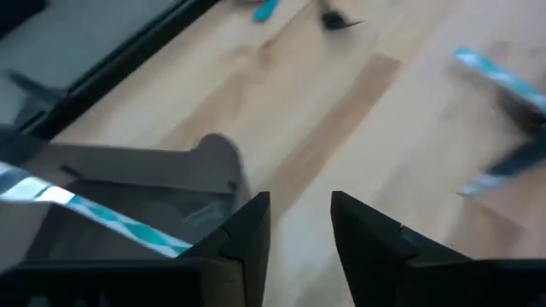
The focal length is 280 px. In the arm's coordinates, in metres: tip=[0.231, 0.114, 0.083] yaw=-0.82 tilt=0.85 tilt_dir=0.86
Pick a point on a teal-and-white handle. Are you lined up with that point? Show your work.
Teal-and-white handle: at (467, 55)
Where the gripper would land if lowered vertically: (307, 248)
Error right in the image ≈ 0.142 m
Error up in the image ≈ 0.148 m
Image right, in the arm's axes = (cos(yaw), sin(yaw)) = (cos(-0.82), sin(-0.82)) = (0.682, -0.731)
Image up, in the arm's axes = (-sin(yaw), cos(yaw)) = (0.731, 0.682)
Move = error right * image right + error up * image up = 0.142 * (0.682, -0.731) + 0.148 * (0.731, 0.682) = (0.205, -0.003) m
Target = tip + move = (0.231, 0.114) + (0.205, -0.003) = (0.436, 0.111) m
Distance to move = sqrt(0.205^2 + (-0.003)^2) = 0.205 m
Lined up (within 0.02 m)? 0.205 >= 0.02, so no
